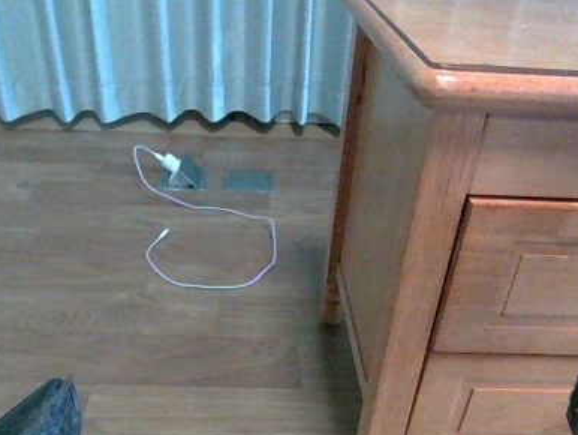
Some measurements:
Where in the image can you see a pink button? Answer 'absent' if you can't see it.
absent
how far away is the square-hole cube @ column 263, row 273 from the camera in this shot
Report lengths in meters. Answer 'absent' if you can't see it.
absent
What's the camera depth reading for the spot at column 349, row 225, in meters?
0.82 meters
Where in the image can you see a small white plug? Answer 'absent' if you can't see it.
column 169, row 164
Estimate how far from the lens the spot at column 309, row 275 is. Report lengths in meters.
1.10 meters
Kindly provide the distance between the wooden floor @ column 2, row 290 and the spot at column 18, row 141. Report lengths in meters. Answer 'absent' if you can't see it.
0.68 meters
